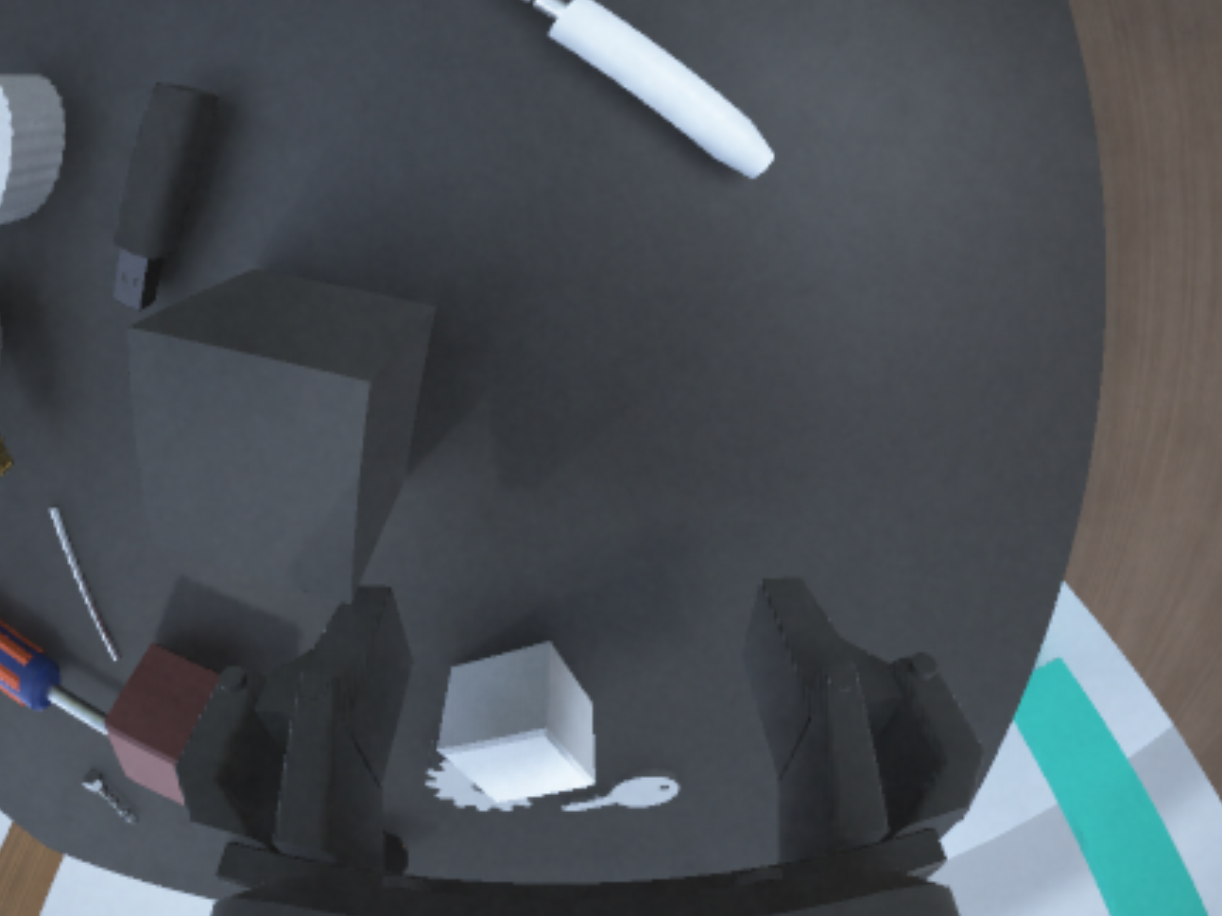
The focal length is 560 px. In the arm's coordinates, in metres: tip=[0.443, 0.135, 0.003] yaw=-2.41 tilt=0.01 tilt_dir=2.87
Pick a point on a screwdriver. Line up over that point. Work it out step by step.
Screwdriver: pixel (4, 656)
Going straight down, the gripper lands at: (574, 539)
Error right in the picture ≈ -0.238 m
Error up in the picture ≈ -0.054 m
Picture right, in the arm's axes = (cos(yaw), sin(yaw)) = (cos(-2.41), sin(-2.41)) = (-0.744, -0.668)
Picture up, in the arm's axes = (-sin(yaw), cos(yaw)) = (0.668, -0.744)
Move = error right × picture right + error up × picture up = -0.238 × (-0.744, -0.668) + (-0.054) × (0.668, -0.744) = (0.141, 0.199) m
Target = tip + move = (0.443, 0.135) + (0.141, 0.199) = (0.584, 0.334) m
Length of the move = √(0.141² + 0.199²) = 0.244 m
Lined up to begin with (within 0.02 m)? 0.244 ≥ 0.02, so no
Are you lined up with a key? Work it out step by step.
Key: pixel (630, 789)
Going straight down, the gripper lands at: (574, 539)
Error right in the picture ≈ 0.018 m
Error up in the picture ≈ -0.113 m
Picture right, in the arm's axes = (cos(yaw), sin(yaw)) = (cos(-2.41), sin(-2.41)) = (-0.744, -0.668)
Picture up, in the arm's axes = (-sin(yaw), cos(yaw)) = (0.668, -0.744)
Move = error right × picture right + error up × picture up = 0.018 × (-0.744, -0.668) + (-0.113) × (0.668, -0.744) = (-0.089, 0.072) m
Target = tip + move = (0.443, 0.135) + (-0.089, 0.072) = (0.354, 0.207) m
Length of the move = √((-0.089)² + 0.072²) = 0.114 m
Lined up (within 0.02 m)? 0.114 ≥ 0.02, so no
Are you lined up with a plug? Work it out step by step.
Plug: pixel (647, 75)
Going straight down, the gripper lands at: (574, 539)
Error right in the picture ≈ 0.013 m
Error up in the picture ≈ 0.093 m
Picture right, in the arm's axes = (cos(yaw), sin(yaw)) = (cos(-2.41), sin(-2.41)) = (-0.744, -0.668)
Picture up, in the arm's axes = (-sin(yaw), cos(yaw)) = (0.668, -0.744)
Move = error right × picture right + error up × picture up = 0.013 × (-0.744, -0.668) + 0.093 × (0.668, -0.744) = (0.052, -0.078) m
Target = tip + move = (0.443, 0.135) + (0.052, -0.078) = (0.495, 0.057) m
Length of the move = √(0.052² + (-0.078)²) = 0.094 m
Lined up (within 0.02 m)? 0.094 ≥ 0.02, so no
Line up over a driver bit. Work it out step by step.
Driver bit: pixel (80, 579)
Going straight down, the gripper lands at: (574, 539)
Error right in the picture ≈ -0.163 m
Error up in the picture ≈ -0.018 m
Picture right, in the arm's axes = (cos(yaw), sin(yaw)) = (cos(-2.41), sin(-2.41)) = (-0.744, -0.668)
Picture up, in the arm's axes = (-sin(yaw), cos(yaw)) = (0.668, -0.744)
Move = error right × picture right + error up × picture up = -0.163 × (-0.744, -0.668) + (-0.018) × (0.668, -0.744) = (0.109, 0.122) m
Target = tip + move = (0.443, 0.135) + (0.109, 0.122) = (0.552, 0.257) m
Length of the move = √(0.109² + 0.122²) = 0.164 m
Lined up to begin with (within 0.02 m)? 0.164 ≥ 0.02, so no
